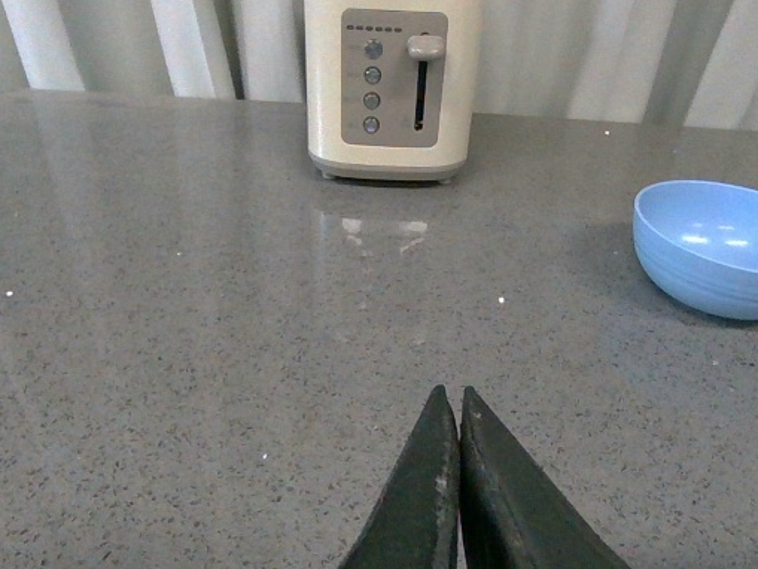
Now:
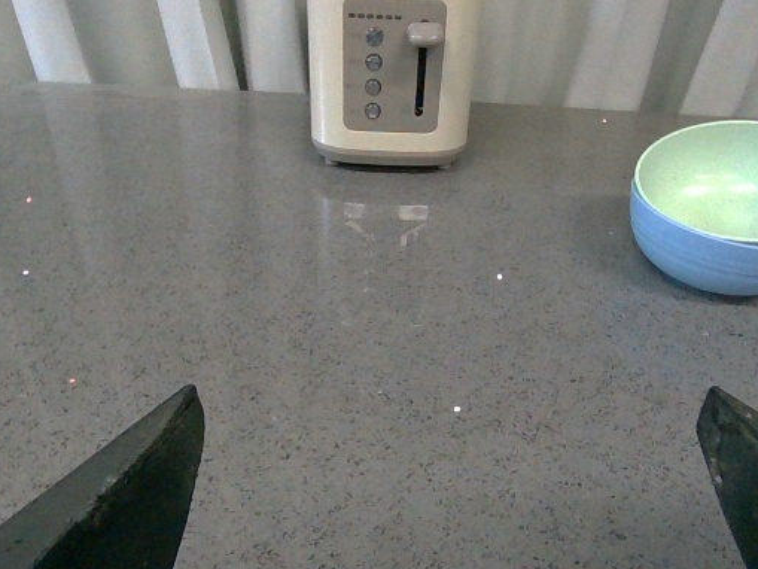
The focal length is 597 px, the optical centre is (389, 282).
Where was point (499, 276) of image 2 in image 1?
[501, 299]
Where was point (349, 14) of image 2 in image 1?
[347, 26]
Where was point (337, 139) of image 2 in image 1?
[334, 153]
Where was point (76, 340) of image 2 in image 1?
[60, 368]
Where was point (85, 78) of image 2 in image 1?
[79, 85]
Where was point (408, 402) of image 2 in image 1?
[406, 438]
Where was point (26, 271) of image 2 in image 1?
[9, 292]
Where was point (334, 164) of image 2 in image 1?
[331, 178]
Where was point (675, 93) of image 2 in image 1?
[679, 105]
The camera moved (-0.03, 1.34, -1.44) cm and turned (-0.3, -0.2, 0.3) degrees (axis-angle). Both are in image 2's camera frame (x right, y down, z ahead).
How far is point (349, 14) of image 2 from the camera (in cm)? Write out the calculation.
Same point in image 1: (347, 26)
Lens distortion: small
Without the rotation = (347, 26) rotated by (0.3, 0.2, -0.3) degrees = (348, 23)
Shift in y = 23 − 14 = 9 px, too small to triangulate
Depth ≈ 48.4 cm
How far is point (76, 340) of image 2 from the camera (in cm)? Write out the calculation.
Same point in image 1: (60, 368)
Lens distortion: small
Without the rotation = (60, 368) rotated by (0.3, 0.2, -0.3) degrees = (63, 366)
Shift in y = 366 − 340 = 26 px
Pixels from centre = 366 − 282 = 84 px
Depth = (focal length × move down − pixels from centre × move ahead) ÷ shift = (597 × 1.34 − 84 × (-1.44)) ÷ 26 = (799.98 − (-120.96)) ÷ 26 = 920.94 ÷ 26 = 35.4 cm
